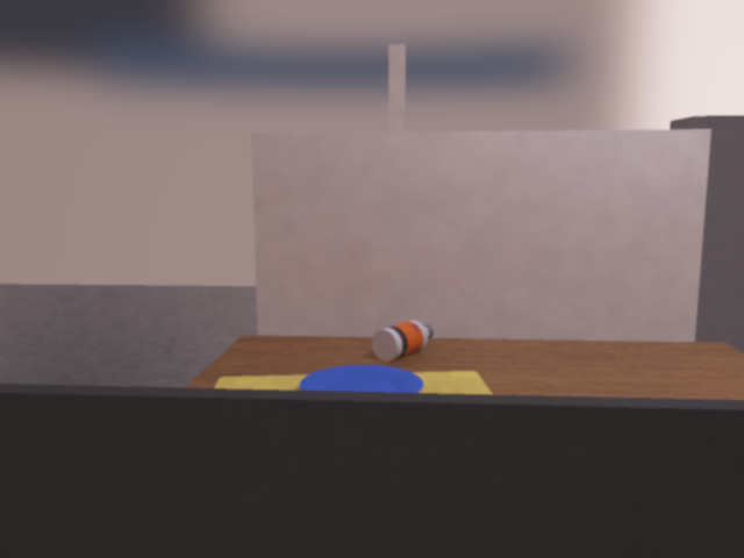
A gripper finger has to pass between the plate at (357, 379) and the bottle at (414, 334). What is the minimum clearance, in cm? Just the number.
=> 7
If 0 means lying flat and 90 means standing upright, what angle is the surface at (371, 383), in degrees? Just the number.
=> 2
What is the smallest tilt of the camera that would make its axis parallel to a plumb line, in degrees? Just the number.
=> 81
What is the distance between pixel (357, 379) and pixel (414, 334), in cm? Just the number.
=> 18
